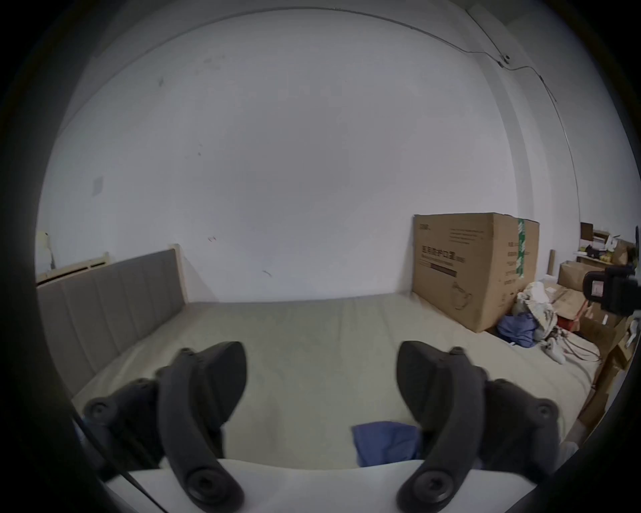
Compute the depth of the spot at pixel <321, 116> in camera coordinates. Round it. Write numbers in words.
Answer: ninety-five centimetres
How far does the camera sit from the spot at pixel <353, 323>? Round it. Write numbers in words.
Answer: eighty centimetres
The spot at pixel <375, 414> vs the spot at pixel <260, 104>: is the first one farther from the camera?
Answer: no
